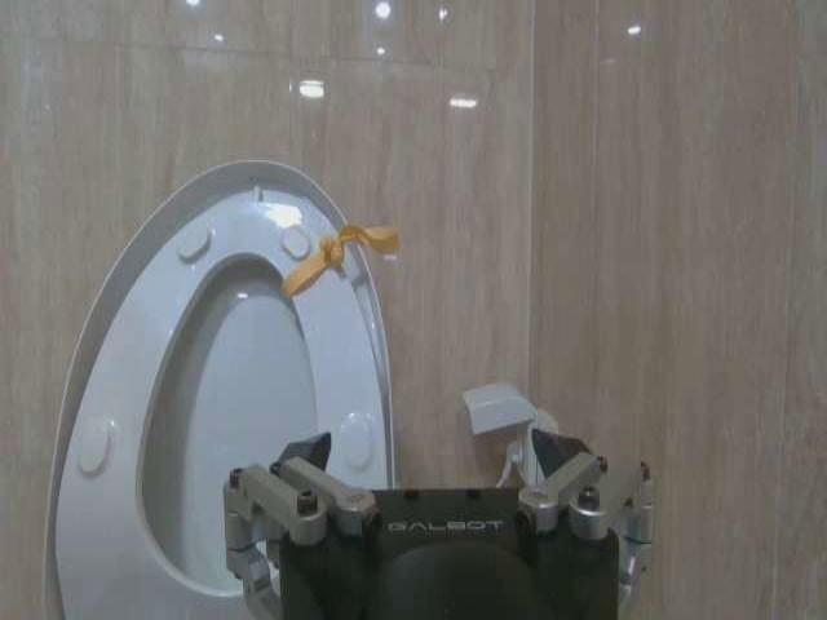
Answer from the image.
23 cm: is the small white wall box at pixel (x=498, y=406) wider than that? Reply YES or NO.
NO.

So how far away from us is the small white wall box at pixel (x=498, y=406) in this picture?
72.2 cm.

